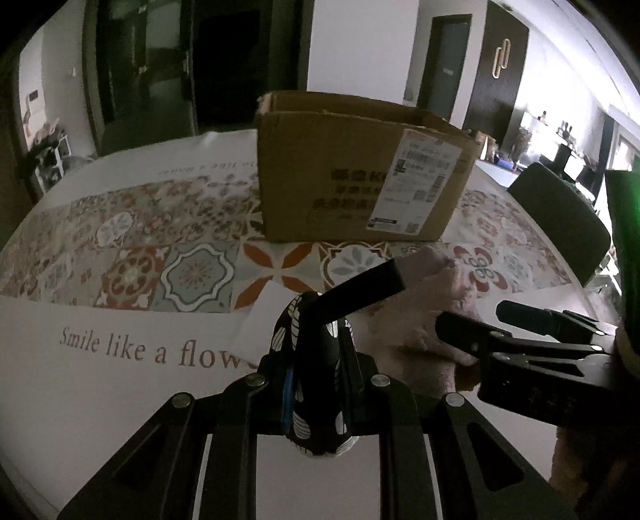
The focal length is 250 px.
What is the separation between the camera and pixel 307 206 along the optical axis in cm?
24.9

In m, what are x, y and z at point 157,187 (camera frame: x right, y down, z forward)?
(-0.300, -0.159, 0.372)

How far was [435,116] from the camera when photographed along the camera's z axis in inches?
10.53

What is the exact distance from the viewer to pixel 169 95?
1075mm

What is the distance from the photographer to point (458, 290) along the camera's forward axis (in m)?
0.165

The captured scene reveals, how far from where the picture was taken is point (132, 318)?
200mm

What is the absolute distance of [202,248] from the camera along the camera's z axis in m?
0.273

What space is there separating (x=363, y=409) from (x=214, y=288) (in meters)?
0.208

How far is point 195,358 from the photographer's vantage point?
18.6 centimetres

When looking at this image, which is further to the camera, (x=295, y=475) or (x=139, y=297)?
(x=139, y=297)

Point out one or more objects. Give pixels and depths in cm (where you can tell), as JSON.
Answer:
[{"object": "dark chair", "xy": [560, 224]}, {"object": "tiled-pattern cloth", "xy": [140, 272], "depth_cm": 24.0}]

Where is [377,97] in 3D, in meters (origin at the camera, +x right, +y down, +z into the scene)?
(0.369, -1.069, 1.191)

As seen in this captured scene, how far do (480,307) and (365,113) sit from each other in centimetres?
30.1

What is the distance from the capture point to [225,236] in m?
0.290

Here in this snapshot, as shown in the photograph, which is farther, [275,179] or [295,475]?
[275,179]

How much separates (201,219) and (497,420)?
0.426 metres

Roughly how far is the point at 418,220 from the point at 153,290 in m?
0.318

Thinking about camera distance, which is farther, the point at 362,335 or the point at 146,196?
the point at 146,196
